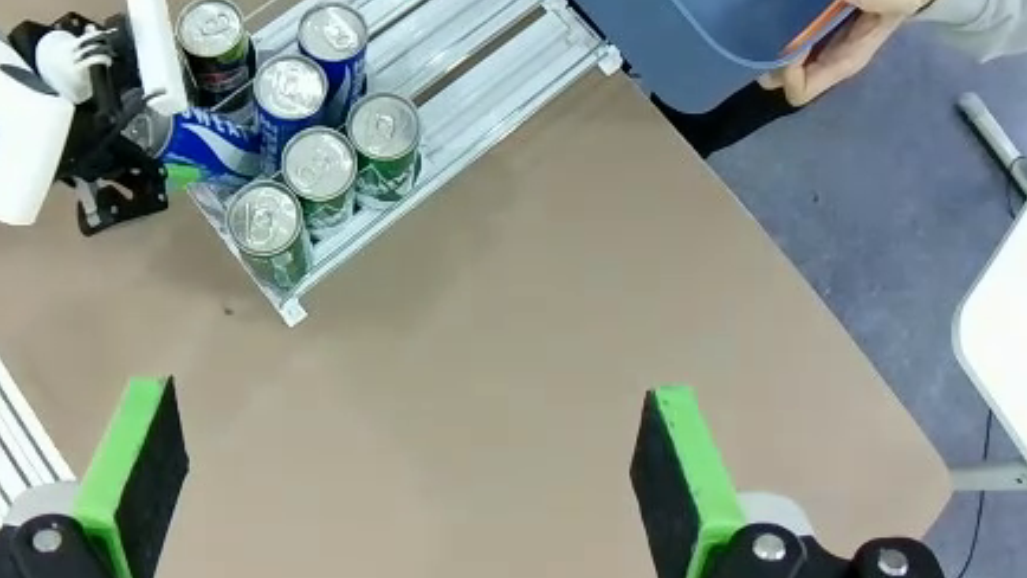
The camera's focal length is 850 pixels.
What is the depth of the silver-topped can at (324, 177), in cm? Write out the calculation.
Actual size ≈ 4.5 cm
Edges: (295, 192), (355, 163)
Size in pixels = √((355 - 295)² + (192 - 163)²) = 67 px
Distance from the camera = focal length × actual size / size in pixels = 850 × 4.5 / 67 = 57.1 cm
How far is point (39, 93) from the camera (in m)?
0.377
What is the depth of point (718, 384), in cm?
67.6
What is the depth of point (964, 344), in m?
0.696
